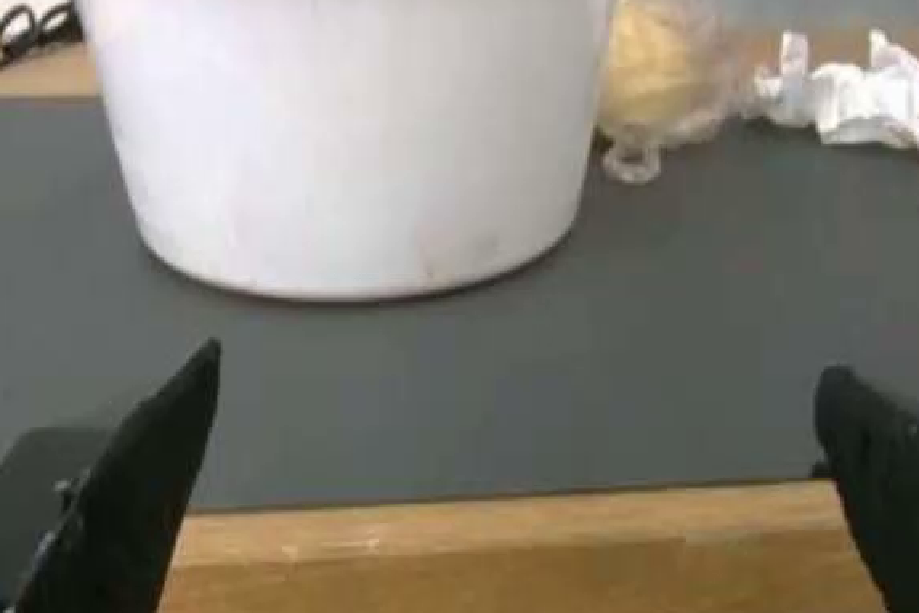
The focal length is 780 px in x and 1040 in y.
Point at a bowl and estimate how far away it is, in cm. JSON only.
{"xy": [361, 100], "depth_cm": 23.1}
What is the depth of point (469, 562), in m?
0.19
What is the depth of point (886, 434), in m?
0.10
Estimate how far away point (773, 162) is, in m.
0.40
